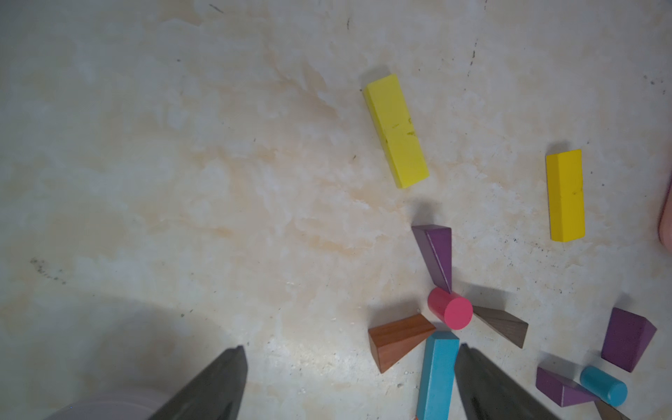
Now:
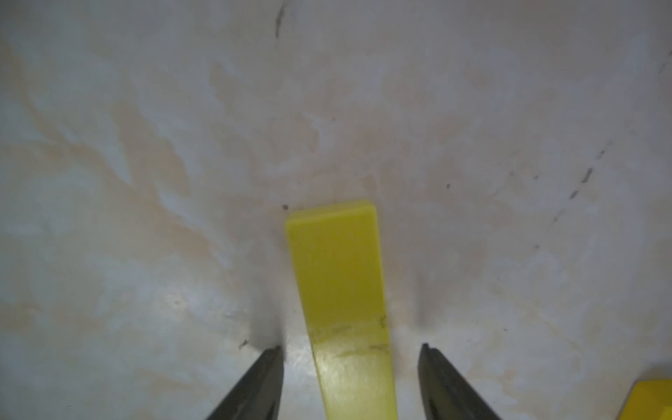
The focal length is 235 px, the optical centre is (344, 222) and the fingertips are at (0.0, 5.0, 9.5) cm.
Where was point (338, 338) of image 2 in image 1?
[394, 130]
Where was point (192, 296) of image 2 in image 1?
[332, 135]
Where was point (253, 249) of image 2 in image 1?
[351, 110]
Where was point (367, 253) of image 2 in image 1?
[397, 92]
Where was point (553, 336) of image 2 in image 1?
[491, 134]
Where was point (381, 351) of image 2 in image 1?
[412, 135]
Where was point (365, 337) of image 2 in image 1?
[404, 129]
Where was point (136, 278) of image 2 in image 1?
[312, 130]
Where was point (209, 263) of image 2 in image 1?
[337, 119]
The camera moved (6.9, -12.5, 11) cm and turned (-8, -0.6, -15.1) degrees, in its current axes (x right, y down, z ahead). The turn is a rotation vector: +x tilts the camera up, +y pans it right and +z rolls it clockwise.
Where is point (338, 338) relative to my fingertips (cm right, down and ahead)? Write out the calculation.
Match in image 1: (394, 130)
Lens distortion: small, but non-square pixels can throw off triangulation
Estimated depth: about 8.2 cm
Right of the camera: about -0.2 cm
Down from the camera: about 3.8 cm
From the fingertips = (right, down, depth) - fingertips = (-0.2, 3.8, 8.2) - (0.0, 5.0, 9.5) = (-0.2, -1.2, -1.3) cm
Would the fingertips close on that exact spot? maybe
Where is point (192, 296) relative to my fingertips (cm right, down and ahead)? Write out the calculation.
Match in image 1: (332, 135)
Lens distortion: small, but non-square pixels can throw off triangulation
Estimated depth: about 8.5 cm
Right of the camera: about -5.5 cm
Down from the camera: about 2.5 cm
From the fingertips = (right, down, depth) - fingertips = (-5.5, 2.5, 8.5) - (0.0, 5.0, 9.5) = (-5.5, -2.5, -1.0) cm
Would the fingertips close on that exact spot? no
